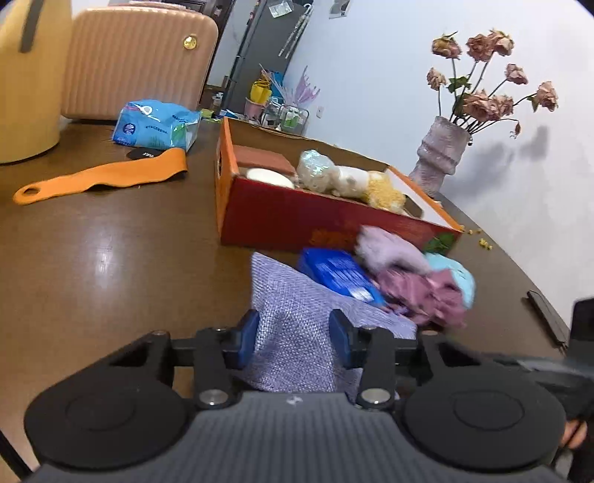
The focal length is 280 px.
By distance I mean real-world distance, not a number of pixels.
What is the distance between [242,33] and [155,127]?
4.387m

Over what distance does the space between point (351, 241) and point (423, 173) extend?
590 millimetres

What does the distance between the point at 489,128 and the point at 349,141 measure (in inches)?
35.72

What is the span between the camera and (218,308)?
0.194m

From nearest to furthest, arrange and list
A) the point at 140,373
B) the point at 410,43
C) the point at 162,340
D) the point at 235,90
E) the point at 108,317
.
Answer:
the point at 140,373 < the point at 162,340 < the point at 108,317 < the point at 410,43 < the point at 235,90

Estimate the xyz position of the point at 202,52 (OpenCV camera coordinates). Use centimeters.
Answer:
(-16.5, -34.2, 37.9)

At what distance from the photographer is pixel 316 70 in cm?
195.3

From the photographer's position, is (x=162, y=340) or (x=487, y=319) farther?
(x=487, y=319)

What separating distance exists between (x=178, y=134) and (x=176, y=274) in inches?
10.08

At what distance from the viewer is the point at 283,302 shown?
0.503ft

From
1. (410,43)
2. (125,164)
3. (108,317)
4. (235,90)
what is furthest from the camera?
(235,90)

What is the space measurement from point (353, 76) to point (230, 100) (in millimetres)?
1670

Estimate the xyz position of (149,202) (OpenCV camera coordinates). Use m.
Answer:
(-0.155, -0.047, 0.261)

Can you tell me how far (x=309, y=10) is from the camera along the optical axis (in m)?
2.134

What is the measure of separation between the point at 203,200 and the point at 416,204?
13.20 inches

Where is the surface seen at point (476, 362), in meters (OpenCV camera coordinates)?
(0.057, 0.037, 0.069)

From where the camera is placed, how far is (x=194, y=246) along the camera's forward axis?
9.29 inches

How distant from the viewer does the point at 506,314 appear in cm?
35.2

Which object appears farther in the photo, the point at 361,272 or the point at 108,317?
the point at 361,272

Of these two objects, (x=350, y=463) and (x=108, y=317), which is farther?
(x=108, y=317)

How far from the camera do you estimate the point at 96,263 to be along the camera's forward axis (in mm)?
176

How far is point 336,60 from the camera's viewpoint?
170.0 cm

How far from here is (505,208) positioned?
689 mm
